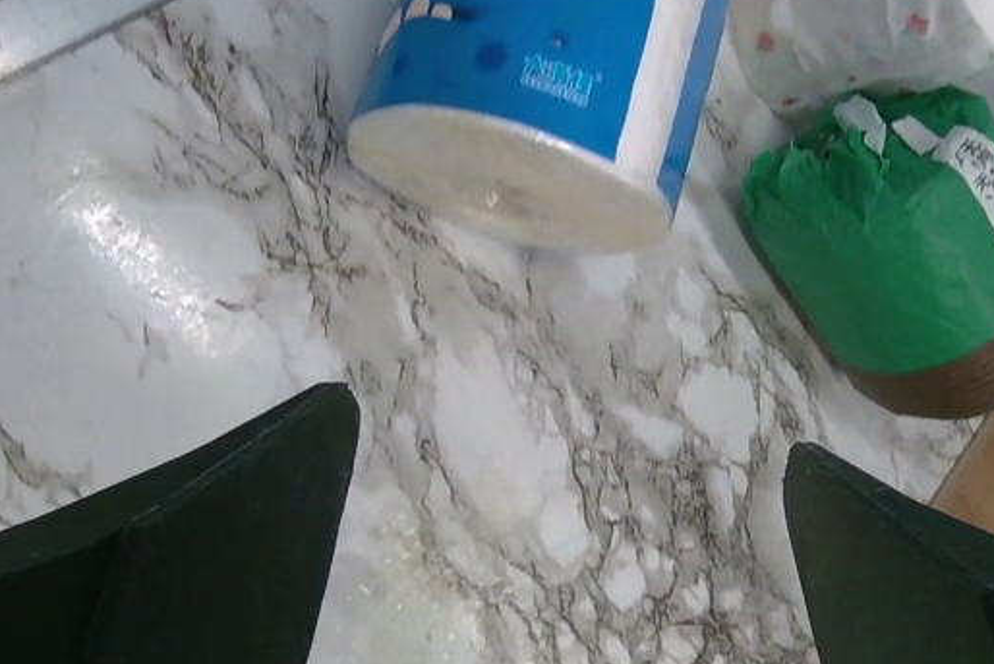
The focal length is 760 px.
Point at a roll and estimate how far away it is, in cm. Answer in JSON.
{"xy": [530, 107], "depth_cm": 20.4}
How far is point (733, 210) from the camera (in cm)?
38.0
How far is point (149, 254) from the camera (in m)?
0.250
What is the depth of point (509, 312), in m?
0.318
